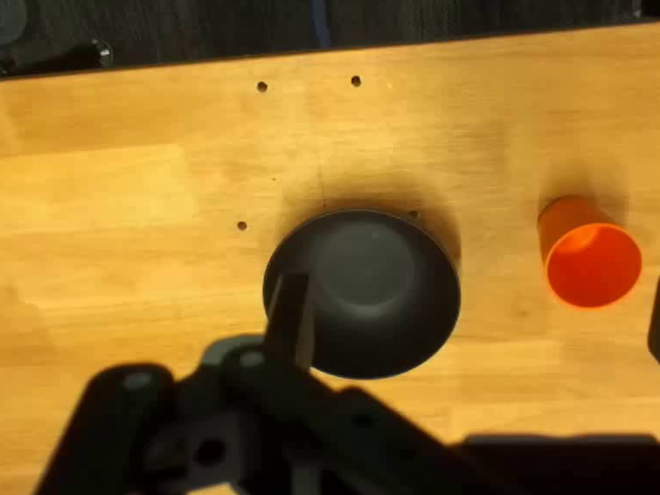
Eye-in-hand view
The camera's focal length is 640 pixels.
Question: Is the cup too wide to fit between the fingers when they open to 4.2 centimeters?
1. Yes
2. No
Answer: 1

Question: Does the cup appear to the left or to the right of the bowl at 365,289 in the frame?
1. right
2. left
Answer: 1

